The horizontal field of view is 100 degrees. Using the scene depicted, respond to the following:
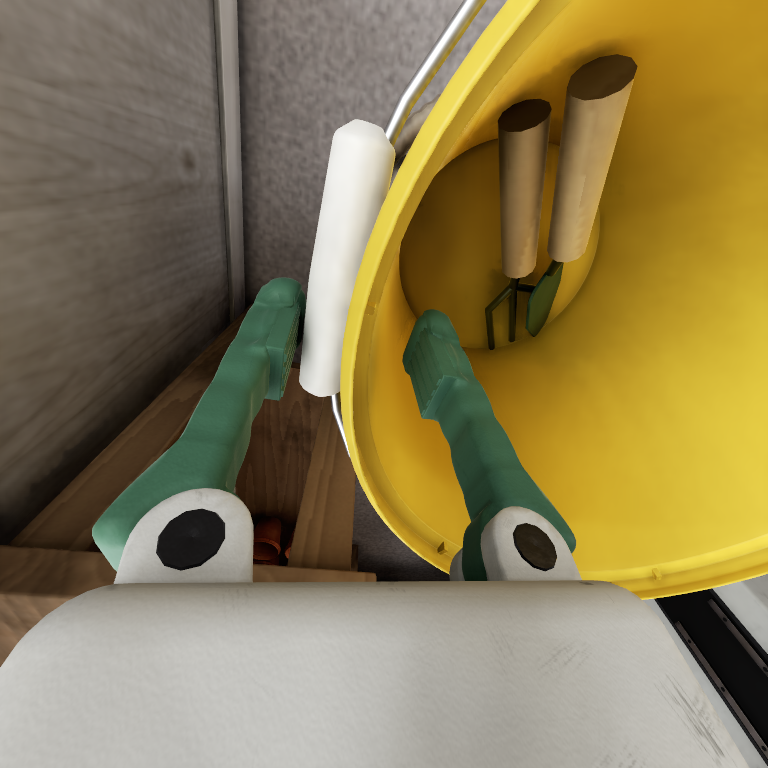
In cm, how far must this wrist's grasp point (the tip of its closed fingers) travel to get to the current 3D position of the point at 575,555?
19.4

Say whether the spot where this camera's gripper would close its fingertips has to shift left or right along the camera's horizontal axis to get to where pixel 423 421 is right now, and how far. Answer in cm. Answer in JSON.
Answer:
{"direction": "right", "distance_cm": 3.9}

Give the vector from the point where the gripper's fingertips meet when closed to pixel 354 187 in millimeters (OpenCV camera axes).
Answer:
(3, -31, -45)

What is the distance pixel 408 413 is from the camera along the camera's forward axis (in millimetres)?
209

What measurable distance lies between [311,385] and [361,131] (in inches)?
3.14

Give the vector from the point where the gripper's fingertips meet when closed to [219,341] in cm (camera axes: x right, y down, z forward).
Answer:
(-28.0, -5.2, 43.3)

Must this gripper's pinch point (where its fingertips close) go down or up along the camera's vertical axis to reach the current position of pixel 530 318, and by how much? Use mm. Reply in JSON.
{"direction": "up", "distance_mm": 39}

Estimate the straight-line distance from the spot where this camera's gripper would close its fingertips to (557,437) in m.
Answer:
0.220

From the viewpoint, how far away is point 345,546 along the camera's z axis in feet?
0.973

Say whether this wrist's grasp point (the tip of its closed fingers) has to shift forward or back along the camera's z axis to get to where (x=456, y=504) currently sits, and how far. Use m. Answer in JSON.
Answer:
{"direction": "forward", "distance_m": 0.062}

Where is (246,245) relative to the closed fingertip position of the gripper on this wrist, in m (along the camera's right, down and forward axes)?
(-0.292, -0.282, 0.573)

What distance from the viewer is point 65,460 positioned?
0.331 meters

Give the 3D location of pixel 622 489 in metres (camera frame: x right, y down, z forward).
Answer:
(0.168, 0.074, 0.226)

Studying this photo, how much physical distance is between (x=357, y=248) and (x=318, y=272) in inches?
0.58

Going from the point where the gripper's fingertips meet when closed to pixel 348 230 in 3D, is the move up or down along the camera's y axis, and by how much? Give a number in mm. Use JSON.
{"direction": "up", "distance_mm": 22}

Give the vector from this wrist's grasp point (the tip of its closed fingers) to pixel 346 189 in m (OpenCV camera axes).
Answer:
(0.000, -0.031, -0.045)

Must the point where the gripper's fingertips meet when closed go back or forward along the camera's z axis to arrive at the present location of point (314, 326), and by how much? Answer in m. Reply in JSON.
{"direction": "back", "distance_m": 0.023}

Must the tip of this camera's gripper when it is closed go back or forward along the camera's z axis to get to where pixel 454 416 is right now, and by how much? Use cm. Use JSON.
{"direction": "back", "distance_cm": 2.9}

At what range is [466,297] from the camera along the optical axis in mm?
352
